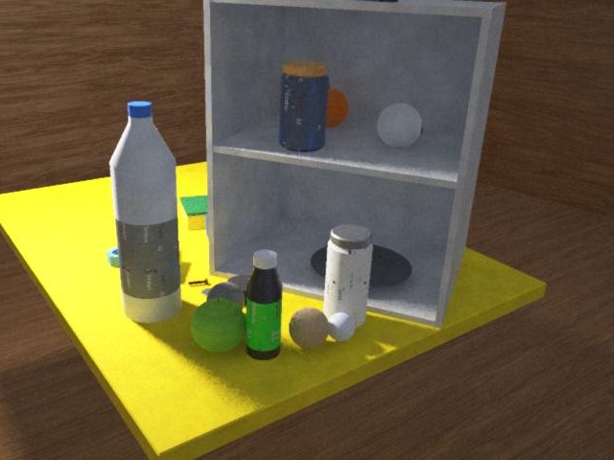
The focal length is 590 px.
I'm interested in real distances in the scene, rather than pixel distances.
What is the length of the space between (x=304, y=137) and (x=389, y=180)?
0.294m

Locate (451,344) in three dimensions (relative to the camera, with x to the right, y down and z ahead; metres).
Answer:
(0.541, 0.430, 2.231)

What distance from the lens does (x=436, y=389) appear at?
1.980 meters

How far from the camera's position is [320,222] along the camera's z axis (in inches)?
47.55

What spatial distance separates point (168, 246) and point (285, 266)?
25.4 cm

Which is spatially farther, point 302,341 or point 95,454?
point 95,454

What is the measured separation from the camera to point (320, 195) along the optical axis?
118.6cm

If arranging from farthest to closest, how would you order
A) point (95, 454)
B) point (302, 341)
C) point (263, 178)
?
point (95, 454)
point (263, 178)
point (302, 341)

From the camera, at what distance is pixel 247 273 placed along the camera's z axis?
992 mm

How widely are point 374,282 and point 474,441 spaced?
103.1cm

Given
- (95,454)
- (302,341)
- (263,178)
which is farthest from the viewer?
(95,454)

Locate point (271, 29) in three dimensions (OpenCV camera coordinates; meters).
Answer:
(-0.062, -0.354, 1.038)

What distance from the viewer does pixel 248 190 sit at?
106.9 cm

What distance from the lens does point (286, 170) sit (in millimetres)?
1192

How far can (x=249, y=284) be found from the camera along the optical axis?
0.756 metres

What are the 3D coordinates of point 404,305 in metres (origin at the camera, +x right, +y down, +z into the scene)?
(0.151, 0.117, 0.921)

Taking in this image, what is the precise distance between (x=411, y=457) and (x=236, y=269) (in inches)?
39.07

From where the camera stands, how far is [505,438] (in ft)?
5.854

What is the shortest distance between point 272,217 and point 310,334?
1.501ft

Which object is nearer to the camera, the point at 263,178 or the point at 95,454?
the point at 263,178

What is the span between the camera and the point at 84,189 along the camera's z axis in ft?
4.461

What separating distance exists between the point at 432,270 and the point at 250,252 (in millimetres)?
323
